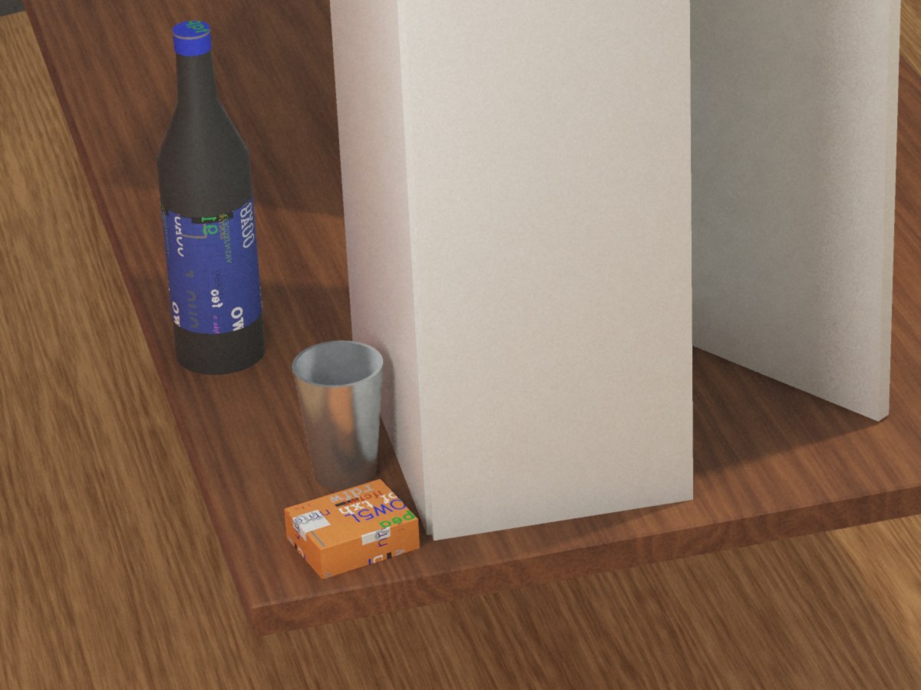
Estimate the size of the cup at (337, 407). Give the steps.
Real size ≈ 11.8 cm
Edge pixels: (337, 340), (337, 490)
Size in the image = 490 - 340 = 150 px
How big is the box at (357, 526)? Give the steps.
Real size ≈ 9.2 cm
Edge pixels: (295, 546), (410, 510)
Size in the image = √((410 - 295)² + (546 - 510)²) = 121 px
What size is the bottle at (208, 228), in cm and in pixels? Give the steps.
Real size ≈ 30.7 cm
Edge pixels: (191, 20), (221, 374)
Size in the image = √((221 - 191)² + (374 - 20)²) = 355 px
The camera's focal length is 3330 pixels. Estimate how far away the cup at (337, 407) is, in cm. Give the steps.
Distance = focal length × real size / size in the image = 3330 × 11.8 / 150 = 262.0 cm
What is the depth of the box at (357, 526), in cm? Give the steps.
Distance = focal length × real size / size in the image = 3330 × 9.2 / 121 = 253.2 cm
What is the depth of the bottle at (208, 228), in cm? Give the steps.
Distance = focal length × real size / size in the image = 3330 × 30.7 / 355 = 288.0 cm
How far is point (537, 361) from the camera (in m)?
2.50
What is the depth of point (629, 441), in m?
2.55
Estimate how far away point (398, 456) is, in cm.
264.8
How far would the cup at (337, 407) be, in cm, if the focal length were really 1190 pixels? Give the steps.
Distance = focal length × real size / size in the image = 1190 × 11.8 / 150 = 93.6 cm
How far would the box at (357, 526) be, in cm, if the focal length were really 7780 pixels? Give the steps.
Distance = focal length × real size / size in the image = 7780 × 9.2 / 121 = 591.5 cm
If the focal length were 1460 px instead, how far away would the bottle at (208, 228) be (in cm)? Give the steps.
Distance = focal length × real size / size in the image = 1460 × 30.7 / 355 = 126.3 cm
